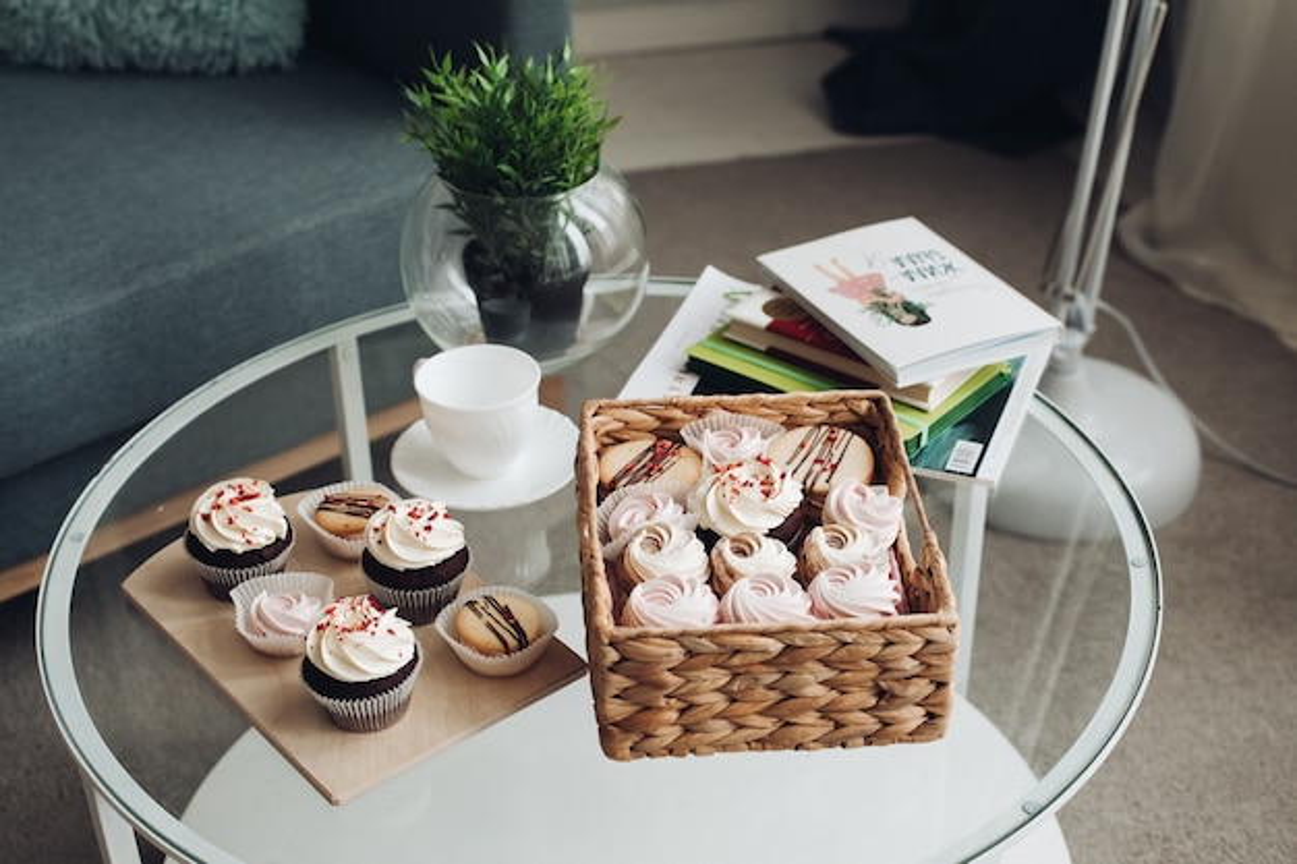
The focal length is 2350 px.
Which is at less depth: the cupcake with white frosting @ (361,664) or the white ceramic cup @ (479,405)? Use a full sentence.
Of the cupcake with white frosting @ (361,664) and the white ceramic cup @ (479,405), the lower depth value goes to the cupcake with white frosting.
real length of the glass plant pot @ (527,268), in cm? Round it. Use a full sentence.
The actual length of the glass plant pot @ (527,268) is close to 17cm.
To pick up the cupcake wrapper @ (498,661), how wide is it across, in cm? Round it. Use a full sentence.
A grasp on the cupcake wrapper @ (498,661) requires a jaw opening of about 7cm.
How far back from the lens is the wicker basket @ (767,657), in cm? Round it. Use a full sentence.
From the lens, the wicker basket @ (767,657) is about 130cm away.
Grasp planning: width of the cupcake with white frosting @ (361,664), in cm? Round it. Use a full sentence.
A grasp on the cupcake with white frosting @ (361,664) requires a jaw opening of about 7cm.
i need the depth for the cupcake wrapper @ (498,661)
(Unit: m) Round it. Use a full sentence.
The z-distance from the camera to the cupcake wrapper @ (498,661) is 1.39m.
